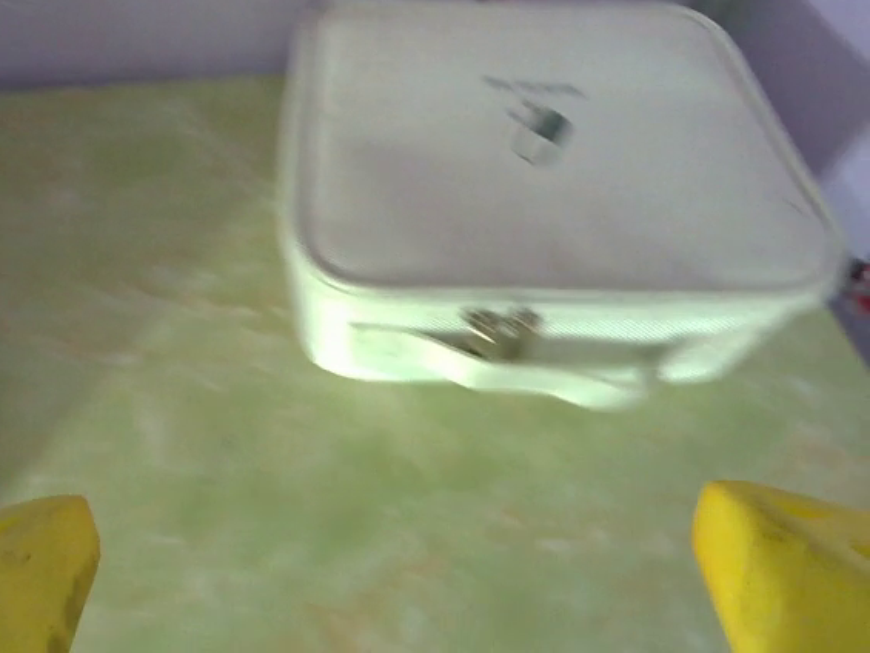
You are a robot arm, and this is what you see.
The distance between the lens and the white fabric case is 11.0 inches.
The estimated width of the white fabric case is 9.9 inches.
